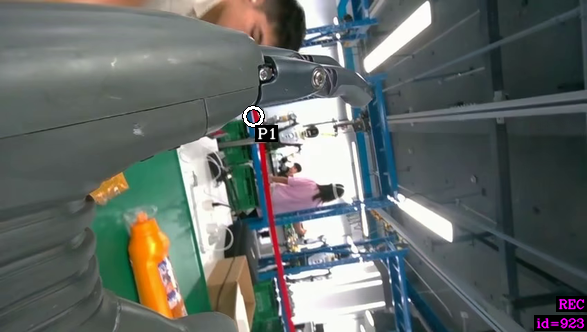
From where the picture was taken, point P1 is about 2.50 metres away.
